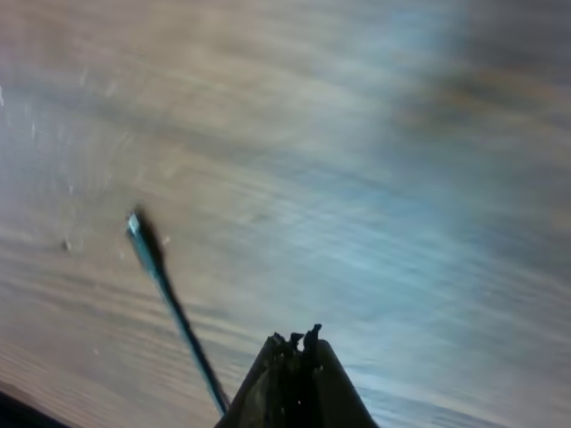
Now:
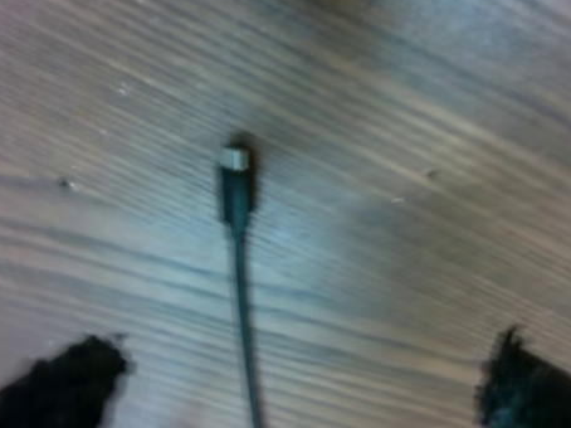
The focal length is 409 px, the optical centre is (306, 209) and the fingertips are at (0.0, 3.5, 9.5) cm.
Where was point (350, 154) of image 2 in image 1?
[199, 211]
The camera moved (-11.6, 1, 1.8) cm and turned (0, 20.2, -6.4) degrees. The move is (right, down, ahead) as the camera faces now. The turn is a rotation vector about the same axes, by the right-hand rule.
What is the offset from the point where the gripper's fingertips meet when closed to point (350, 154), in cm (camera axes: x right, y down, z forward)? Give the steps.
Match in image 1: (199, 211)
Lens distortion: small
With the camera's turn undone = (199, 211) rotated by (0, -20.2, 6.4) degrees = (22, 188)
Shift in x = 22 - 350 = -328 px
Pixels from centre = 22 - 306 = -284 px
Depth = (focal length × move right - pixels from centre × move ahead) / shift = (409 × (-11.6) - (-284) × 1.8) / (-328) = (-4744.4 - (-511.2)) / (-328) = -4233.2 / (-328) = 12.9 cm
Right of the camera = (x - centre x) × depth / focal length = (350 - 306) × 12.9 / 409 = 1.4 cm
Down from the camera = (y - centre y) × depth / focal length = (154 - 209) × 12.9 / 409 = -1.7 cm
From the fingertips = (right, down, depth) - fingertips = (1.4, -1.7, 12.9) - (0.0, 3.5, 9.5) = (1.4, -5.2, 3.4) cm
If I closed now, would that point be between the fingertips? no
